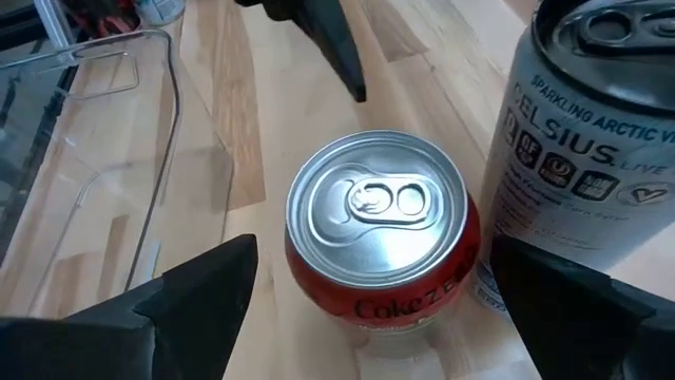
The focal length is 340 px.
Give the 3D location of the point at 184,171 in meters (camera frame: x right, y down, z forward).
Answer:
(-0.139, -0.018, 0.300)

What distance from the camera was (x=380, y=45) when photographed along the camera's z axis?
1.117 feet

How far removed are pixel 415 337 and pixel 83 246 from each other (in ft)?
0.88

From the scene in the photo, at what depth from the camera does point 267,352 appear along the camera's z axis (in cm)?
20.5

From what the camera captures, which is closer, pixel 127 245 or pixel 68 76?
pixel 127 245

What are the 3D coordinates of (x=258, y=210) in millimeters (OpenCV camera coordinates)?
(-63, 14, 262)

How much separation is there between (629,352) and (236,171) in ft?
0.89

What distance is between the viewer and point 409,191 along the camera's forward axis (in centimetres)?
10.1

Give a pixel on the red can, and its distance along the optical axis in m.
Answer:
(382, 234), 0.097 m

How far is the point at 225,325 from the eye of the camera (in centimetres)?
8.4

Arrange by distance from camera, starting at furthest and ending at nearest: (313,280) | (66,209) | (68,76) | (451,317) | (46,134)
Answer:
(68,76), (46,134), (66,209), (451,317), (313,280)

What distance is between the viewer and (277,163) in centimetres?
28.4

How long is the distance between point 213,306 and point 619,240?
0.354 ft

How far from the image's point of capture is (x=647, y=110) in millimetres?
64

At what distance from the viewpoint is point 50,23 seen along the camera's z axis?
1.414ft

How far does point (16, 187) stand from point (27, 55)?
0.925ft

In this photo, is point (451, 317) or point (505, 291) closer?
point (505, 291)

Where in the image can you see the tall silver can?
(594, 137)

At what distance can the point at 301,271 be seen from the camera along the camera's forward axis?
101mm
